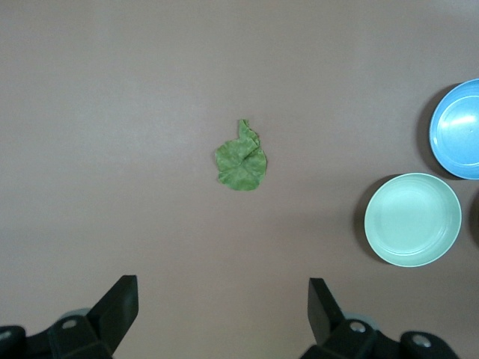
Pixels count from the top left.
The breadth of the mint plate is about 20.1 centimeters.
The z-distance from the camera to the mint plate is 60.8 centimeters.
